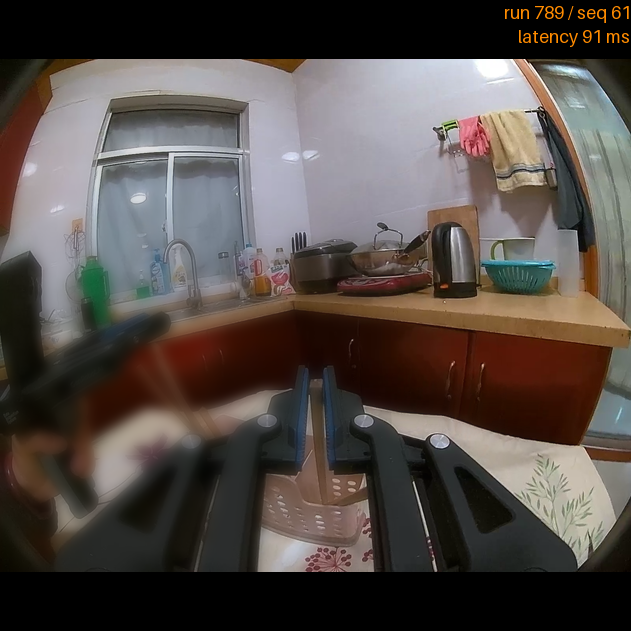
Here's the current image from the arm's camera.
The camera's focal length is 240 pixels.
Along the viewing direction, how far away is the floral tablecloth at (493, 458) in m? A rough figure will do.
roughly 0.27 metres
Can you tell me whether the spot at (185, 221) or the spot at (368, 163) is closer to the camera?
the spot at (368, 163)
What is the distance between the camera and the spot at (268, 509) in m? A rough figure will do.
roughly 0.21 metres
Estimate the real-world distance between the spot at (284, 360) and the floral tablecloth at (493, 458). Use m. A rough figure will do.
roughly 0.88 metres
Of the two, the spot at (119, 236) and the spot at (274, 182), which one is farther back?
the spot at (274, 182)
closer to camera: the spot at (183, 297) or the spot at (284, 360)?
the spot at (284, 360)
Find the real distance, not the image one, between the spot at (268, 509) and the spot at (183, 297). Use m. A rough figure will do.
roughly 1.30 metres
